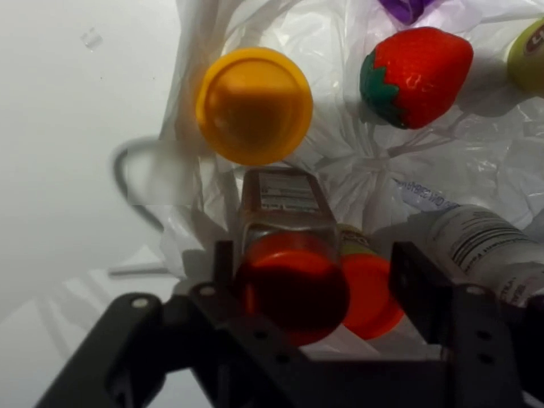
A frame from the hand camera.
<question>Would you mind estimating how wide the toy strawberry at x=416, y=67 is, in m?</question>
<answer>About 0.044 meters</answer>
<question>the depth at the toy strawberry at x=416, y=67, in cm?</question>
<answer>About 18.5 centimeters</answer>
